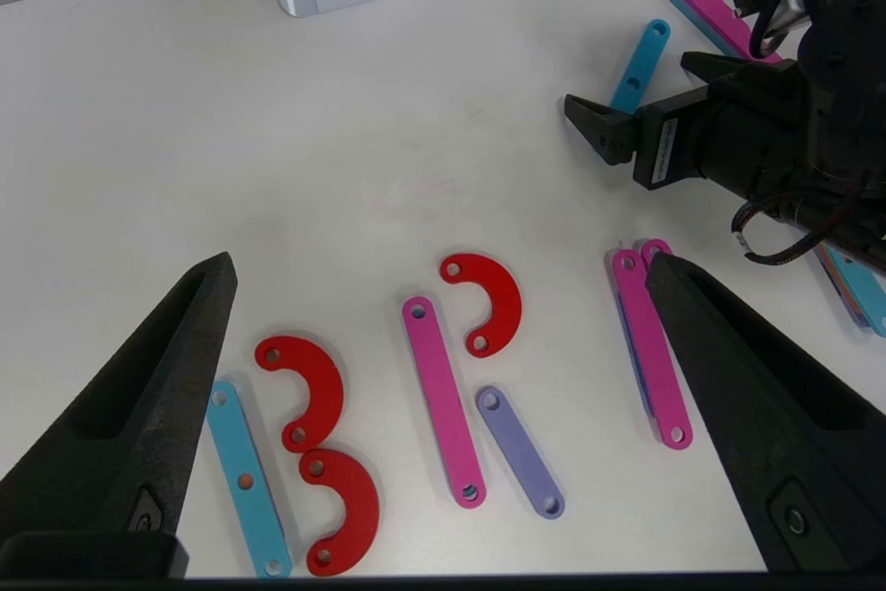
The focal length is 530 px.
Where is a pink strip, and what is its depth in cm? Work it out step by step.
Position in the image: (418, 310)
Edge pixels: (413, 297), (473, 508)
Span in pixels = sqrt((473 - 413)^2 + (508 - 297)^2) = 219 px
Real span ≈ 13.3 cm
Distance = focal length * real span / span in pixels = 530 * 13.3 / 219 = 32.2 cm
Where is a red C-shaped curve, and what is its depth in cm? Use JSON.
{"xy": [294, 354], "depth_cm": 32.5}
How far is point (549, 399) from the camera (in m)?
0.337
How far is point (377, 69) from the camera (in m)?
0.374
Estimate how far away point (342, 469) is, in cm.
31.4
